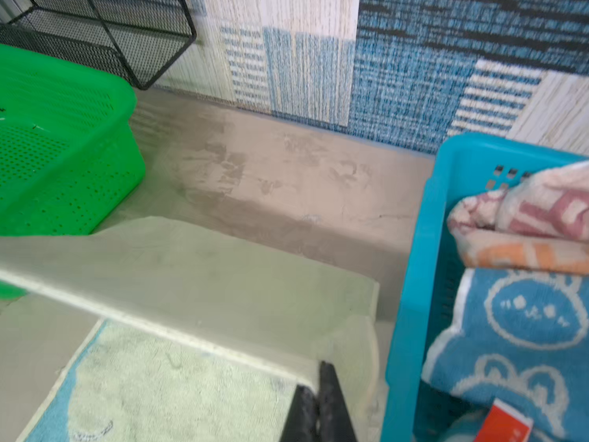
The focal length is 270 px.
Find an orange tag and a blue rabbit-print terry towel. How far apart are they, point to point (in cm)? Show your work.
Orange tag: at (501, 440), depth ~ 11.9 cm
Blue rabbit-print terry towel: at (582, 350), depth ~ 14.4 cm
Offset across the image ~ 6.7 cm
Depth offset = 14.4 - 11.9 = 2.5 cm
Distance = sqrt(offset across the image**2 + depth offset**2) = sqrt(6.7**2 + 2.5**2) = 7.2 cm
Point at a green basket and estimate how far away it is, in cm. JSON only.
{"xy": [2, 99], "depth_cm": 40.0}
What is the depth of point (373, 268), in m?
0.279
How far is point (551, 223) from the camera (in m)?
0.198
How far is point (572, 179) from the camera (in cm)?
19.7
